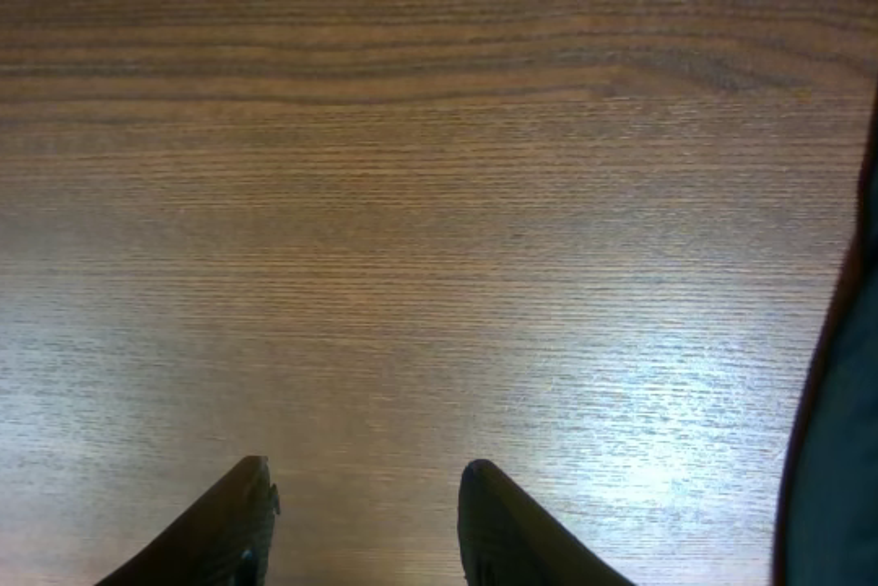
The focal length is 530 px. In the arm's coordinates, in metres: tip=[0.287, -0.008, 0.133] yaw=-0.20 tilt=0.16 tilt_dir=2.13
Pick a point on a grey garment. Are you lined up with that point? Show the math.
Grey garment: at (836, 520)
Where the gripper would land: (402, 270)
Gap right in the image ≈ 0.200 m
Gap up in the image ≈ -0.107 m
Image right, in the arm's axes = (cos(yaw), sin(yaw)) = (cos(-0.20), sin(-0.20)) = (0.980, -0.199)
Image up, in the arm's axes = (-sin(yaw), cos(yaw)) = (0.199, 0.980)
Move = gap right × image right + gap up × image up = 0.200 × (0.980, -0.199) + (-0.107) × (0.199, 0.980) = (0.175, -0.145) m
Target = tip + move = (0.287, -0.008) + (0.175, -0.145) = (0.462, -0.153) m
Length of the move = √(0.175² + (-0.145)²) = 0.227 m
Lined up (within 0.02 m)? 0.227 ≥ 0.02, so no
